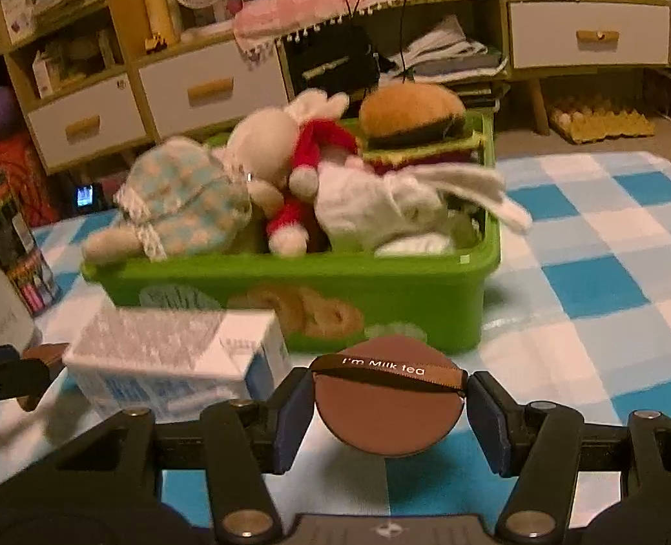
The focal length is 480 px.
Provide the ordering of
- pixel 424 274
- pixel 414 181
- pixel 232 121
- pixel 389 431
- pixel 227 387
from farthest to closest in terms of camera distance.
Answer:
1. pixel 232 121
2. pixel 414 181
3. pixel 424 274
4. pixel 227 387
5. pixel 389 431

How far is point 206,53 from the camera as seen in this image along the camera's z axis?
1.061m

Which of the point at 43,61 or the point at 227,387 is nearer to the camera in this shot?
the point at 227,387

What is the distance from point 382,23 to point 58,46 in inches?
36.80

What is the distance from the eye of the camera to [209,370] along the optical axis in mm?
182

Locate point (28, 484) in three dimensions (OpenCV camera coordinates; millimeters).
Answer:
(-49, 33, 59)

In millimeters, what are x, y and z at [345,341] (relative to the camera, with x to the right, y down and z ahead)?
(5, 38, 260)

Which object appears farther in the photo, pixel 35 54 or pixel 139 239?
pixel 35 54

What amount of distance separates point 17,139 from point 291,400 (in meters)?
1.585

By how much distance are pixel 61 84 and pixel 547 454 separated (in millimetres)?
1457

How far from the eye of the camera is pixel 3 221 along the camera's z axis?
0.335 meters

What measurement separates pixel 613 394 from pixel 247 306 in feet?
0.639

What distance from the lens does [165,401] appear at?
0.199 meters

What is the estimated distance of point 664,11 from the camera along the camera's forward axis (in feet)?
2.969

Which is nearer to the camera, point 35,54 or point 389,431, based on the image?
point 389,431

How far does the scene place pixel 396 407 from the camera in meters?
0.137

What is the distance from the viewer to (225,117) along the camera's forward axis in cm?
115.7

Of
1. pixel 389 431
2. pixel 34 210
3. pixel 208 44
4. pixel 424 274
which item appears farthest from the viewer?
pixel 34 210

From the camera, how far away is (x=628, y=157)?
395 millimetres

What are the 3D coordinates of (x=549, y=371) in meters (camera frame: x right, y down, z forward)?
(0.107, 0.051, 0.222)

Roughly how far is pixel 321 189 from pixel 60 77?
1.263 meters

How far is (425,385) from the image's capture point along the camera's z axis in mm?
138

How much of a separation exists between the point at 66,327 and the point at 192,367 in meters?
0.233
